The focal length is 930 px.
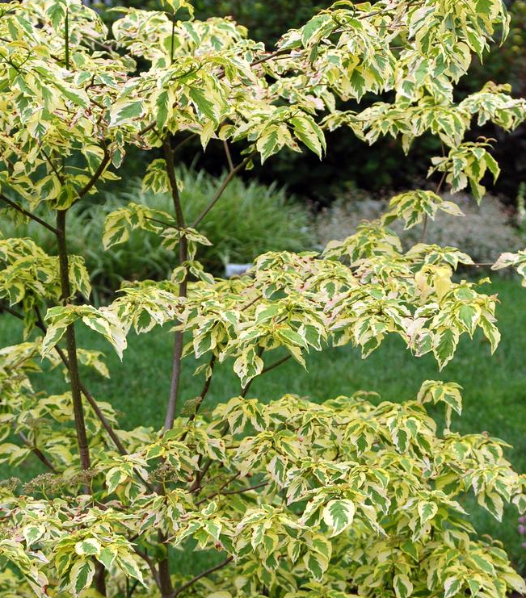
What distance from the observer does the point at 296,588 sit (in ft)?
9.26

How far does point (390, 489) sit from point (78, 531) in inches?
38.5

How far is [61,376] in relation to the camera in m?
5.51

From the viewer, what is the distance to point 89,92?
92.2 inches

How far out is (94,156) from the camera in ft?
8.57

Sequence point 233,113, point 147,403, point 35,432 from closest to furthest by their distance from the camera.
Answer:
point 233,113 → point 35,432 → point 147,403

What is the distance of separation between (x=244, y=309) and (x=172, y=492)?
0.53 meters

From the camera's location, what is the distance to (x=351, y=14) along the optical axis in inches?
89.9

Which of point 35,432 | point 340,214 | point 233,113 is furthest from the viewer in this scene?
point 340,214

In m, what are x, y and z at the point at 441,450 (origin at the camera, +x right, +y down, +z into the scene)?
(0.53, 0.45, 2.77)

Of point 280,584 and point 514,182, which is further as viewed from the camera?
point 514,182

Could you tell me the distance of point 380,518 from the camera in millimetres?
2971

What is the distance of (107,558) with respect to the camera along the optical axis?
73.6 inches

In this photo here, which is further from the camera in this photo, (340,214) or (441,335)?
(340,214)

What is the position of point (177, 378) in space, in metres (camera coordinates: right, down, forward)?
(-0.26, 0.24, 2.78)

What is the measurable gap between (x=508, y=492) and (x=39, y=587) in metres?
1.33

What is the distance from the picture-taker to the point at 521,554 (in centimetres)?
369

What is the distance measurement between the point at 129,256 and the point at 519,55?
15.4ft

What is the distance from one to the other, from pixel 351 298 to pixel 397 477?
611mm

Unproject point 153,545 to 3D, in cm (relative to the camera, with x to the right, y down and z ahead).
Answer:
(-33, 74, 276)

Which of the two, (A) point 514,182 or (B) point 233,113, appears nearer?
(B) point 233,113

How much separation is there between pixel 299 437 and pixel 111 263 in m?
4.82

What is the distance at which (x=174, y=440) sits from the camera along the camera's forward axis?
2.58m
